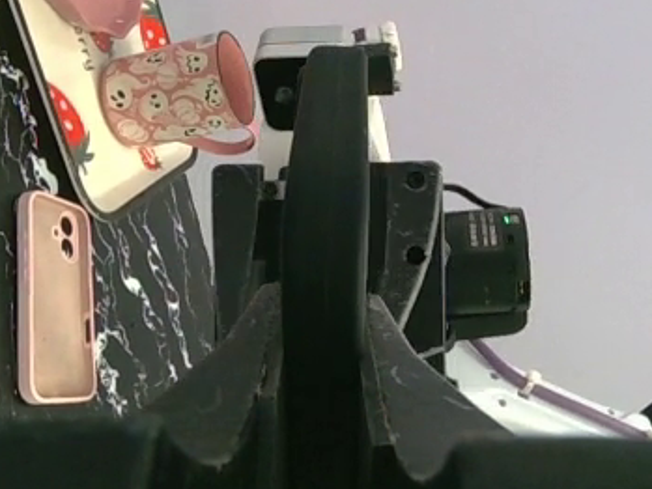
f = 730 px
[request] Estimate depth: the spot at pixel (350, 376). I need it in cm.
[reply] 10.4 cm
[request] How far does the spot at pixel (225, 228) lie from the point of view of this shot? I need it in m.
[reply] 0.296 m
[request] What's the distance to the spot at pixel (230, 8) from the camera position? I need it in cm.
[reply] 82.9 cm
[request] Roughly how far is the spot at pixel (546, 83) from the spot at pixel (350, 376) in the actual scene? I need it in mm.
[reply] 751 mm
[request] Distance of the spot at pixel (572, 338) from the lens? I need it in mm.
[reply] 864 mm
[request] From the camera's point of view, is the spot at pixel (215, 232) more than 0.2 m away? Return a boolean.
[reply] True
